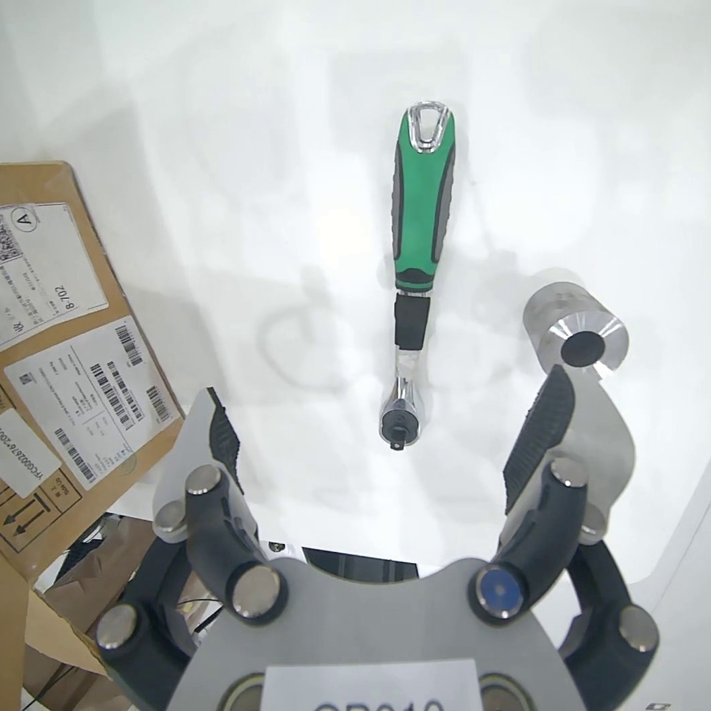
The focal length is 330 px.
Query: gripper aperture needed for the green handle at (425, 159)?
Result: Looks like 1.1 in.
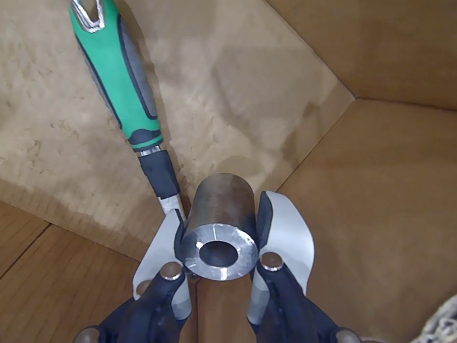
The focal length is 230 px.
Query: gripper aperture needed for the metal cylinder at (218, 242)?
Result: Looks like 1.2 in.
